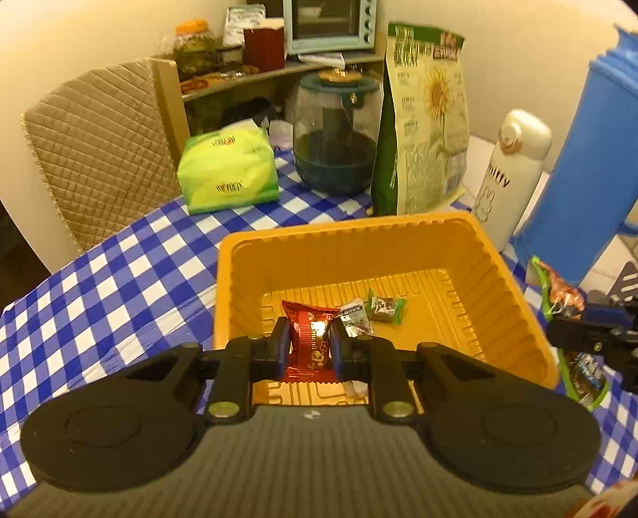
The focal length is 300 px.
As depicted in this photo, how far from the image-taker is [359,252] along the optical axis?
0.301m

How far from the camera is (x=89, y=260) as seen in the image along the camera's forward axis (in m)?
0.339

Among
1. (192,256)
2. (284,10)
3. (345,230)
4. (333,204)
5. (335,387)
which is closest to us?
(335,387)

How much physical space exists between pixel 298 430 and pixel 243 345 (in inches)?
1.82

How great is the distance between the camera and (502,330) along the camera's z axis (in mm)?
236

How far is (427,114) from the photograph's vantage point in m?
0.318

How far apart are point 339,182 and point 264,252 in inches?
6.45

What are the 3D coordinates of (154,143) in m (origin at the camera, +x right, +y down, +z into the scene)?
(-0.480, -0.332, 0.775)

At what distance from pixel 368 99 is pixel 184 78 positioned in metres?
0.782

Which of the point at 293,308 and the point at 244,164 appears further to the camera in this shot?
the point at 244,164

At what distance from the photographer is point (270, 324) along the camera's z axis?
285mm

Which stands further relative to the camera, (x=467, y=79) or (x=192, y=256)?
(x=467, y=79)

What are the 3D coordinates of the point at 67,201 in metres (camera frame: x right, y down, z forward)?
(-0.735, -0.151, 0.664)

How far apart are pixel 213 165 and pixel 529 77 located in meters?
0.978

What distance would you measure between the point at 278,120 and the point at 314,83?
0.895 meters

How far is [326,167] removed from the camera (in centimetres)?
37.5

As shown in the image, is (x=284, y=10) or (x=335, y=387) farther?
(x=284, y=10)

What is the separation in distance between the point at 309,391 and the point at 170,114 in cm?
83.5

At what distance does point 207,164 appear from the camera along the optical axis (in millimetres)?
354

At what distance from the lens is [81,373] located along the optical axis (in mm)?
229

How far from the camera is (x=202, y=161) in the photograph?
0.354m

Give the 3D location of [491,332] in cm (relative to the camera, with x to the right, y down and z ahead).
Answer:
(17.9, 8.1, 24.9)

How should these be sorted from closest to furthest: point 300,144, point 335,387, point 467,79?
point 335,387, point 300,144, point 467,79
